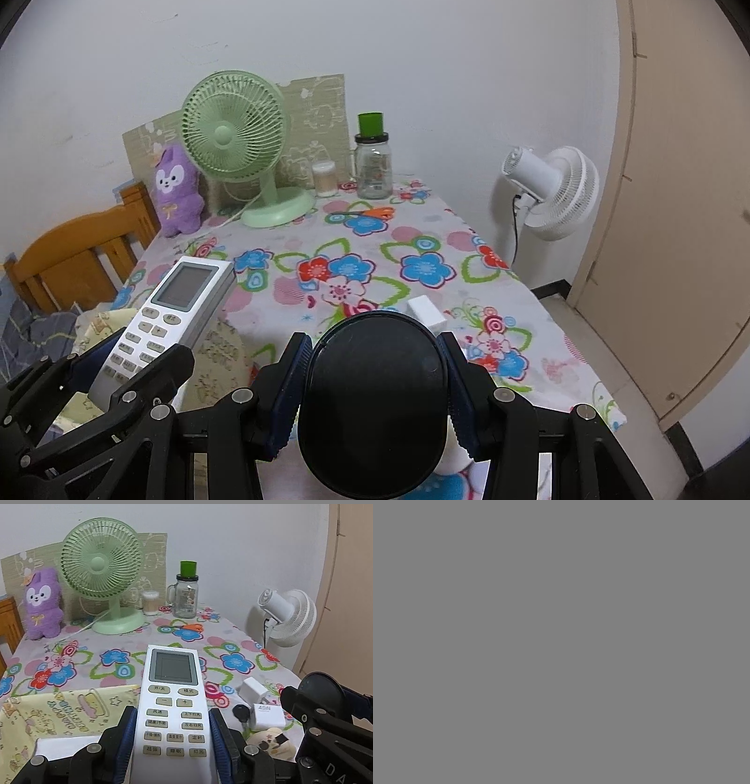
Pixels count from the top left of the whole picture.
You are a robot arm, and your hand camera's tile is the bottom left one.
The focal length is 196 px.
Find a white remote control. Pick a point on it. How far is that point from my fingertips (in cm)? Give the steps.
Where the fingertips would meet: at (170, 712), depth ≈ 13.1 cm
White remote control: at (173, 719), depth ≈ 10.9 cm
Forward = object depth − fingertip depth = 10.9 − 13.1 = -2.2 cm
Right of the fingertips ≈ 0.2 cm
Down from the fingertips ≈ -0.2 cm
Distance = √(forward² + right² + down²) = √((-2.2)² + 0.2² + (-0.2)²) = 2.2 cm
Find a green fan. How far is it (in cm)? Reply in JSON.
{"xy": [102, 572], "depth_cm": 39.7}
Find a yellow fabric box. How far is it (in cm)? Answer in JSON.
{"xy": [63, 712], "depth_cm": 22.4}
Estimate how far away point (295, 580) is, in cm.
88.3
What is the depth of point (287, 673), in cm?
40.9
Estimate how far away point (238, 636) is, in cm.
55.1
